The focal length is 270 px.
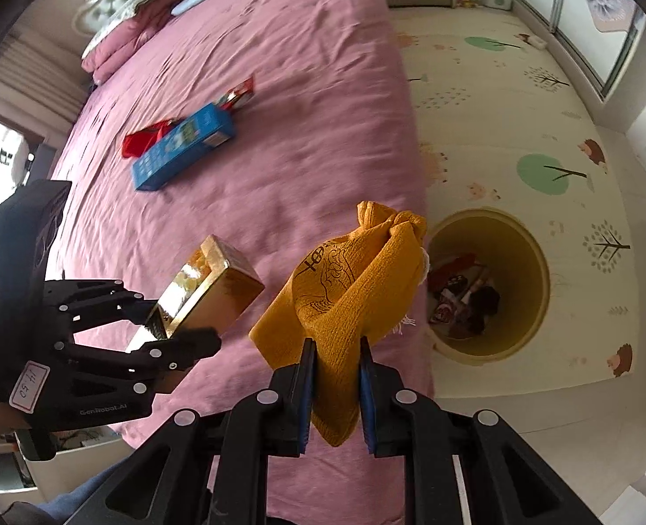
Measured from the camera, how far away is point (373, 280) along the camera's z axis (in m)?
0.125

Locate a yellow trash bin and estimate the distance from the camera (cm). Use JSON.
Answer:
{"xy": [490, 286], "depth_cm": 62.4}

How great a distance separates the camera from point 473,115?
742 mm

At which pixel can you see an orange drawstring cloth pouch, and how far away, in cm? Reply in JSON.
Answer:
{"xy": [349, 290], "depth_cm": 12.5}

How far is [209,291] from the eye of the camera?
0.152 m

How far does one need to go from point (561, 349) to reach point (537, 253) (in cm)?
41.4

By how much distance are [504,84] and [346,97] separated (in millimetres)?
952

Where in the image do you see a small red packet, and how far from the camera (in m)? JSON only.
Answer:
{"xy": [240, 94], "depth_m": 0.319}

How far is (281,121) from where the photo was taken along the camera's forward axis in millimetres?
313

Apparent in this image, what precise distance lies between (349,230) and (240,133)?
216mm

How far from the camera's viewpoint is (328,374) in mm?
108

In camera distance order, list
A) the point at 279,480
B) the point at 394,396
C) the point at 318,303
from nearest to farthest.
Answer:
the point at 394,396 < the point at 318,303 < the point at 279,480

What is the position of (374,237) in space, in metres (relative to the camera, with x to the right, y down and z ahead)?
(0.028, -0.014, 0.145)

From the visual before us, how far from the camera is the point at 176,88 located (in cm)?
45.2

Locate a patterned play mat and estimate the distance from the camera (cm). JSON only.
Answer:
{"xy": [534, 127], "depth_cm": 66.0}

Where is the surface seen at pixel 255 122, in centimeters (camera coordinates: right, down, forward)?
(-9.2, -19.0, 32.6)

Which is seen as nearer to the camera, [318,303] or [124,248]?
[318,303]

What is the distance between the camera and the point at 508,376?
574 millimetres

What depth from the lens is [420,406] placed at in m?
0.069

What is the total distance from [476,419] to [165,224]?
0.400 m

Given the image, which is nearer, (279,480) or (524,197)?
(279,480)

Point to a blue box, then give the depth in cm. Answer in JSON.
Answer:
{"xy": [185, 145], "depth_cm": 30.1}
